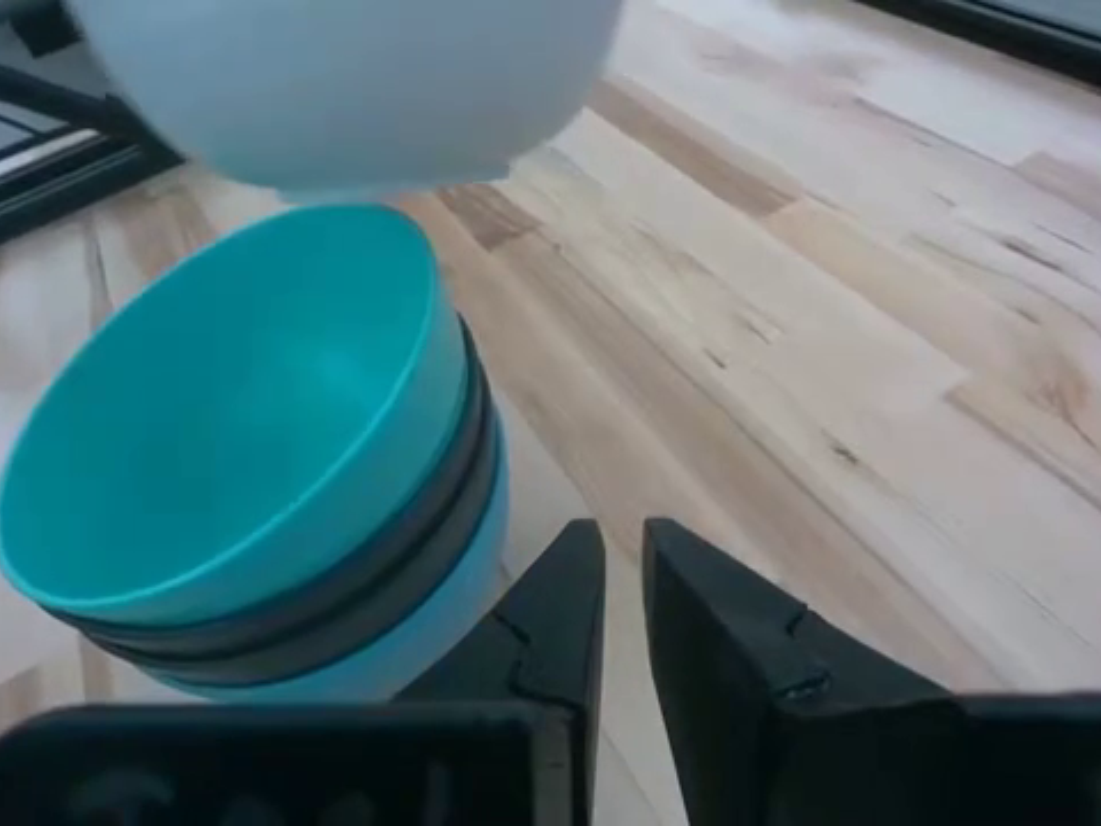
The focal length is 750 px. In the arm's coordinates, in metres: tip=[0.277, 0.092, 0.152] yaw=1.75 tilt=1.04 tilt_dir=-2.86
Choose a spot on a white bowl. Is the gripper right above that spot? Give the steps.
White bowl: pixel (352, 83)
Where the gripper would land: (669, 803)
Error right in the picture ≈ -0.051 m
Error up in the picture ≈ 0.104 m
Picture right, in the arm's axes = (cos(yaw), sin(yaw)) = (cos(1.75), sin(1.75)) = (-0.178, 0.984)
Picture up, in the arm's axes = (-sin(yaw), cos(yaw)) = (-0.984, -0.178)
Move = error right · picture right + error up · picture up = -0.051 · (-0.178, 0.984) + 0.104 · (-0.984, -0.178) = (-0.093, -0.069) m
New position = tip + move = (0.277, 0.092) + (-0.093, -0.069) = (0.184, 0.023) m
Length of the move = √((-0.093)² + (-0.069)²) = 0.116 m
Lined up (within 0.02 m)? 0.116 ≥ 0.02, so no
